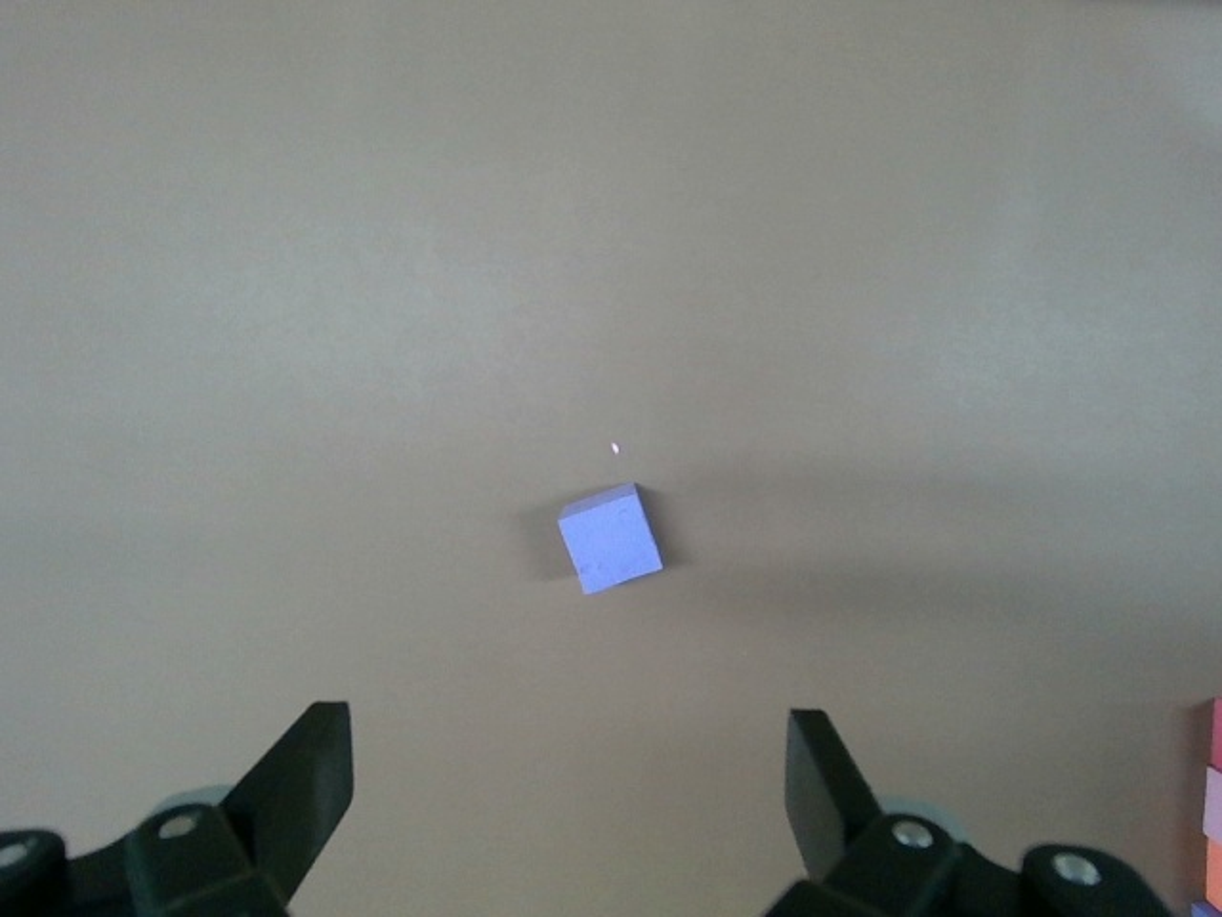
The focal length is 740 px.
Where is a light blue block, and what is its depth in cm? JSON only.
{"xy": [604, 526], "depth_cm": 54.6}
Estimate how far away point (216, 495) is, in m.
0.603
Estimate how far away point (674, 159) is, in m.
0.573
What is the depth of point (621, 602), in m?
0.611
